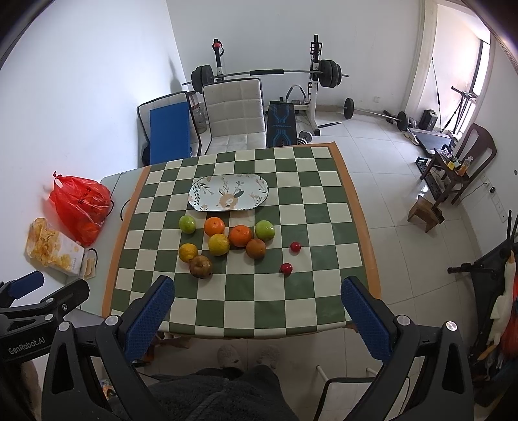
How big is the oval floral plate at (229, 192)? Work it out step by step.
True span ≈ 27.4 cm
Opposite edges: (188, 194), (268, 190)
Apparent span = √((268 − 188)² + (194 − 190)²) = 80 px
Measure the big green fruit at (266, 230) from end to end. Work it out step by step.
True span ≈ 5.6 cm
Opposite edges: (254, 230), (275, 230)
Apparent span = 275 − 254 = 21 px
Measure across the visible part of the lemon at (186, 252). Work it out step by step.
True span ≈ 5.8 cm
Opposite edges: (179, 258), (195, 245)
Apparent span = √((195 − 179)² + (258 − 245)²) = 21 px
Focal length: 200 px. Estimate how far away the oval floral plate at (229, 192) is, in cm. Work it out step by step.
Distance from the camera = focal length × true span ÷ apparent span = 200 × 27.4 ÷ 80 = 68.5 cm
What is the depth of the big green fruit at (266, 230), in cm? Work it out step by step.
Distance from the camera = focal length × true span ÷ apparent span = 200 × 5.6 ÷ 21 = 53.3 cm
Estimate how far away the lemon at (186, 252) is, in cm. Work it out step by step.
Distance from the camera = focal length × true span ÷ apparent span = 200 × 5.8 ÷ 21 = 55.2 cm
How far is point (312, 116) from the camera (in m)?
2.035
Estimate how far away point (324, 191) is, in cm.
65.5
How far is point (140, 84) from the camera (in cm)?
104.1
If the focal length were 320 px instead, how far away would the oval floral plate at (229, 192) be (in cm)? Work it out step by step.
Distance from the camera = focal length × true span ÷ apparent span = 320 × 27.4 ÷ 80 = 109.6 cm
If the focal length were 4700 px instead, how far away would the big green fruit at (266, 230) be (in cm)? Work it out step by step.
Distance from the camera = focal length × true span ÷ apparent span = 4700 × 5.6 ÷ 21 = 1253.3 cm
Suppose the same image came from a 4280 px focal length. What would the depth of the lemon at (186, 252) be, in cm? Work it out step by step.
Distance from the camera = focal length × true span ÷ apparent span = 4280 × 5.8 ÷ 21 = 1182.1 cm
